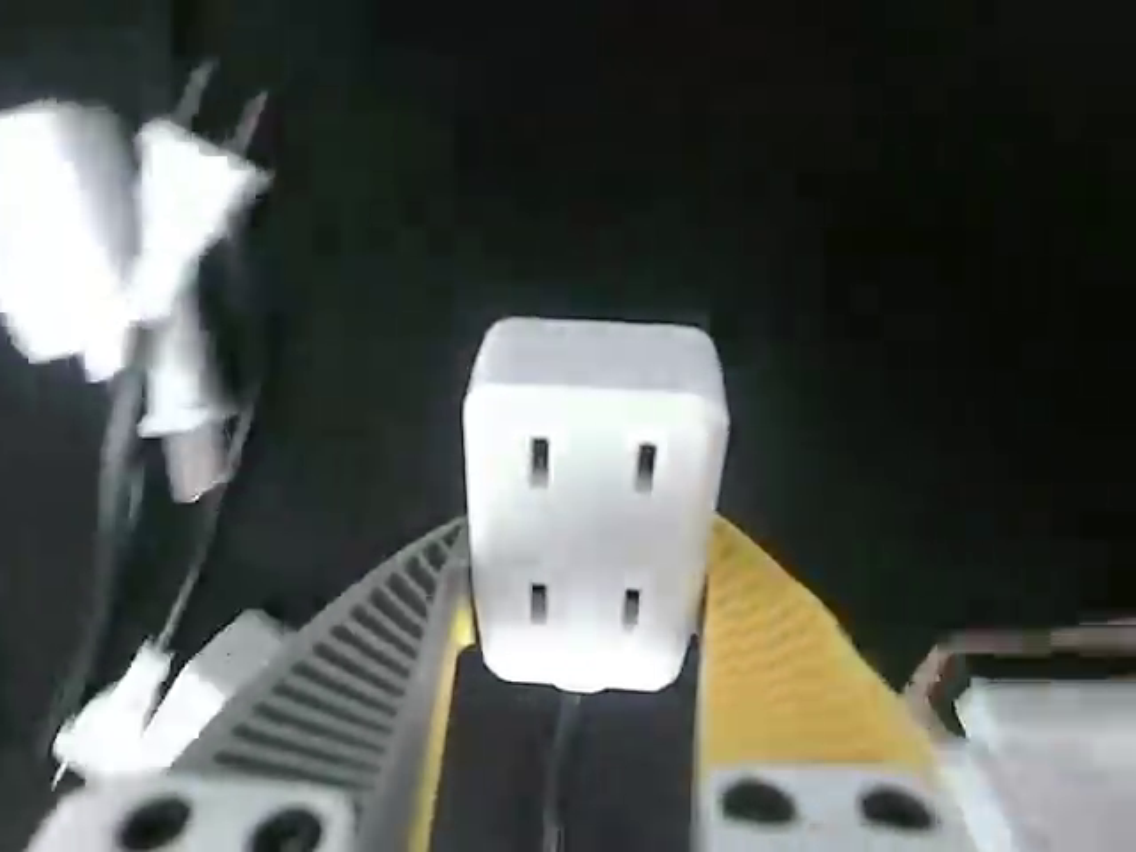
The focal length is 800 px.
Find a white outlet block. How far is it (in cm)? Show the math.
Location: (597, 421)
Opposite edges: (467, 501), (713, 512)
Size in pixels = √((713 − 467)² + (512 − 501)²) = 246 px
Real size ≈ 3.4 cm
Distance = focal length × real size ÷ size in pixels = 800 × 3.4 ÷ 246 = 11.1 cm
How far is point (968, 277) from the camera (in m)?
0.19
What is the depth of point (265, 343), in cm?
23.3
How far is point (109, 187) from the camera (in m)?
0.23
